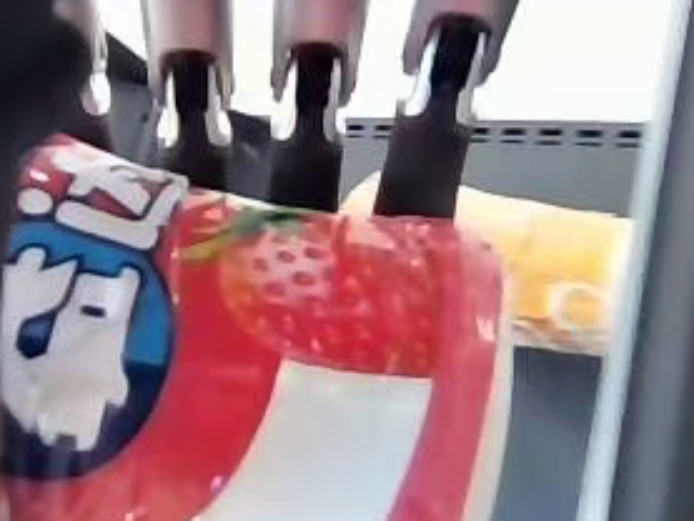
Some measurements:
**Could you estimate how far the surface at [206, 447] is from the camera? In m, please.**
0.091 metres.

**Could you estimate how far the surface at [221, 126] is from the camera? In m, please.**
0.150 metres.

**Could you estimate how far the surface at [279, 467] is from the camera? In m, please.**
0.092 metres.

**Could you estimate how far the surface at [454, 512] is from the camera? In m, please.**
0.095 metres.

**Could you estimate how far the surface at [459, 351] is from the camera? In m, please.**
0.098 metres.

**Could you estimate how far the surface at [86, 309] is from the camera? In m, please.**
0.091 metres.

